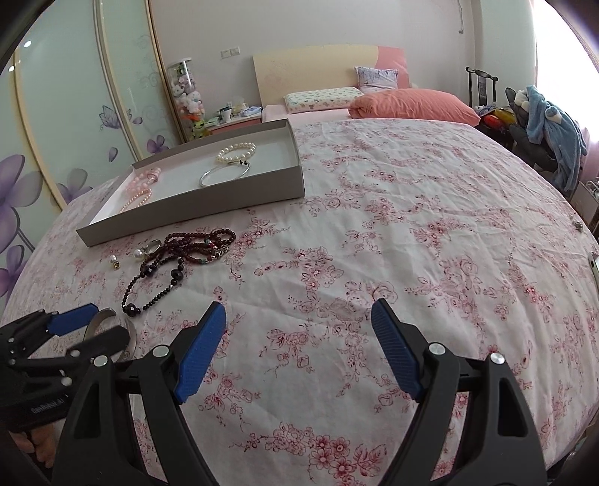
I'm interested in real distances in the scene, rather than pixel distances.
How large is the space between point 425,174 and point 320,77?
81.74 inches

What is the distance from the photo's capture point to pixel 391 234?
0.579ft

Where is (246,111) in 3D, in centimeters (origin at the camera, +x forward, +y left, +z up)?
(179.0, 46.5, 116.8)

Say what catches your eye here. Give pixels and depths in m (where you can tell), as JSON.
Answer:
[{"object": "folded orange quilt", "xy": [411, 104], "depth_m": 0.924}, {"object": "blue garment", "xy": [549, 123]}]

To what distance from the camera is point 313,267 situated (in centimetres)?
16.6

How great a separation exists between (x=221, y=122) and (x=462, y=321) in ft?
7.010

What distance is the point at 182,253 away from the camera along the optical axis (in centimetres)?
19.0

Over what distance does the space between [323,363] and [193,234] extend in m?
0.166

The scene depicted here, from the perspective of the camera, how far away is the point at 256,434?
0.289ft

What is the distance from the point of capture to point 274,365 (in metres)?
0.118

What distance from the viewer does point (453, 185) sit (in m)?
0.218

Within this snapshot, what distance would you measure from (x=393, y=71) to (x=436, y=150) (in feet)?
7.041

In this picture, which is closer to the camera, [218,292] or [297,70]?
[218,292]

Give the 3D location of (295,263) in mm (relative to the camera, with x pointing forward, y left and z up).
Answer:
(171, 3, -15)

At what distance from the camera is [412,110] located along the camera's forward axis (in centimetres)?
92.3

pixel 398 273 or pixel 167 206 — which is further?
pixel 167 206

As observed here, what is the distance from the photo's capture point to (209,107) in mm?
1868

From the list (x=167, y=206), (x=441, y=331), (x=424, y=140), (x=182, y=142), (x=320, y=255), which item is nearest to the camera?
(x=441, y=331)
